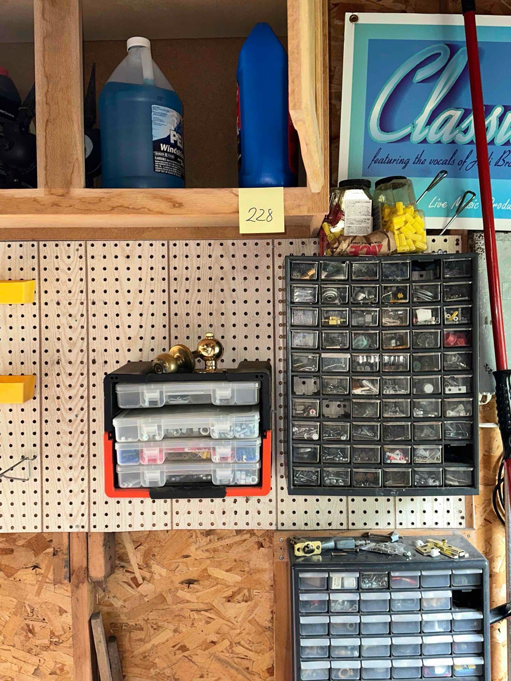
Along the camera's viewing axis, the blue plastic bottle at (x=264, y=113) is 134.1 centimetres out.
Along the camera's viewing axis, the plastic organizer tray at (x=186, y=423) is 136.1 centimetres out.
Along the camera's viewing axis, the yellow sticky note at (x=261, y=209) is 130.6 centimetres out.
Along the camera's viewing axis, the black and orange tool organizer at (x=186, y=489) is 136.7 centimetres out.
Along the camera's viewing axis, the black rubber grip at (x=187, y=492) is 136.6 centimetres out.
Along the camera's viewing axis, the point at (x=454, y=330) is 142.4 centimetres out.
